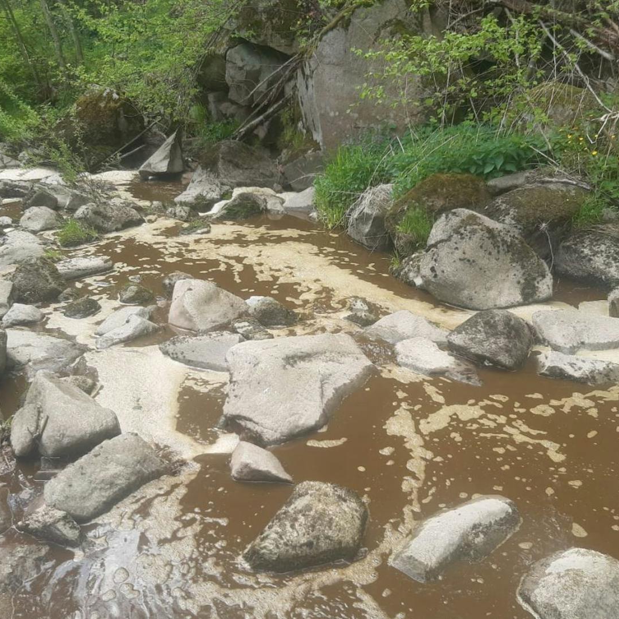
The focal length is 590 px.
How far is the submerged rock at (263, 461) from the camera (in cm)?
291.6
